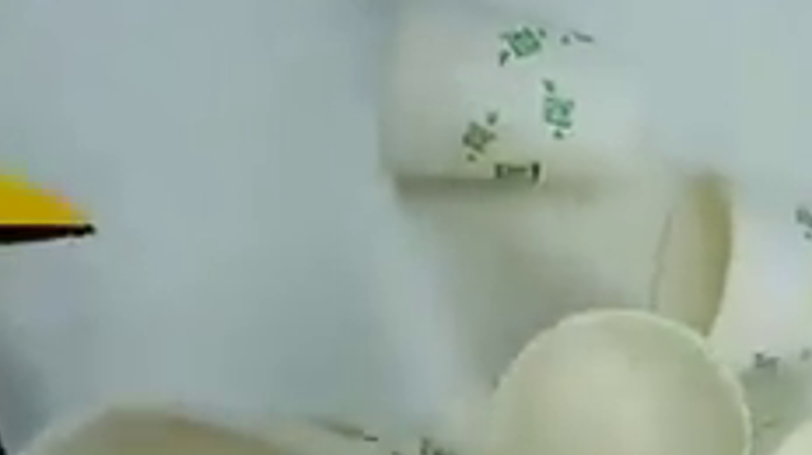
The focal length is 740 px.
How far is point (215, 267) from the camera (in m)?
0.28
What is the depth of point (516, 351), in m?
0.27
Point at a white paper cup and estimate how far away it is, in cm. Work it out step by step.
Location: (491, 96)
Opposite edges: (387, 93), (632, 101)
Apparent span = sqrt((632 - 387)**2 + (101 - 93)**2) = 245 px
True span ~ 8.1 cm
Distance from the camera = focal length * true span / apparent span = 740 * 8.1 / 245 = 24.5 cm
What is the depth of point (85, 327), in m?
0.27
